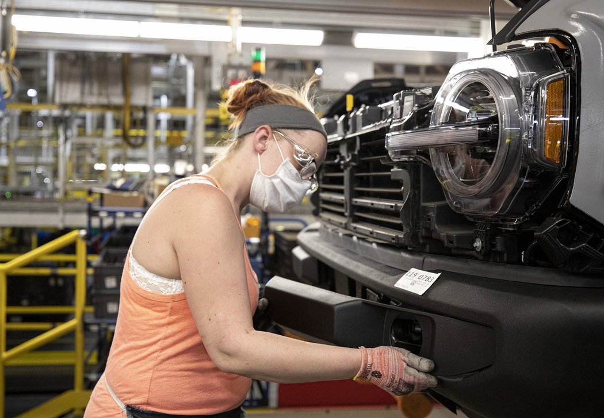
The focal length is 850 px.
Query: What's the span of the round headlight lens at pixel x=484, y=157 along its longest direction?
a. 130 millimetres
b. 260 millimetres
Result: b
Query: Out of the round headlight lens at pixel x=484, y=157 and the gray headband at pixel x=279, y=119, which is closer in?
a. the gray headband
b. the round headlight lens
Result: b
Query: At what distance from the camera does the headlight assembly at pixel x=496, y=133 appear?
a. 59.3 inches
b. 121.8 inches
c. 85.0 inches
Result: a
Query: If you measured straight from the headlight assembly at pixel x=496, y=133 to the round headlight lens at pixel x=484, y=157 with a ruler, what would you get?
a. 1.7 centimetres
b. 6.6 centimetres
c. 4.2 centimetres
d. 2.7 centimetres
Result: b
